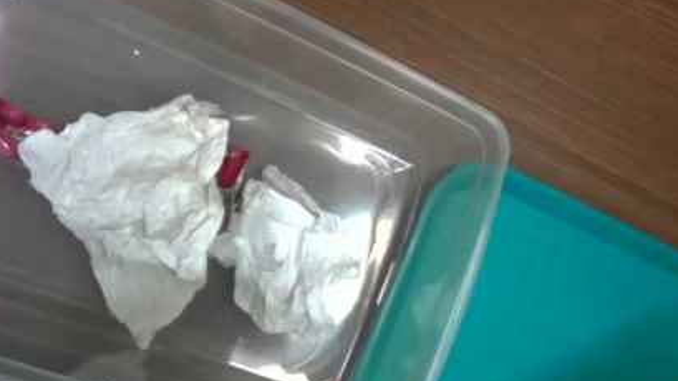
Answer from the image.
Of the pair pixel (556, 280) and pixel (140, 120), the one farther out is pixel (556, 280).
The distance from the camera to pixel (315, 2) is 36.2 centimeters.
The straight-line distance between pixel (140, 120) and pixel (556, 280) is 29.1 centimeters.
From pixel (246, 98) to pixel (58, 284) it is 15.0 centimeters.
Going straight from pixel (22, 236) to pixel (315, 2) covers 22.4 centimeters.
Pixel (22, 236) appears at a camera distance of 30.9 centimeters.
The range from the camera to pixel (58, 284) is 31.0 centimeters.
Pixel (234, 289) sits 30.7 centimeters from the camera.
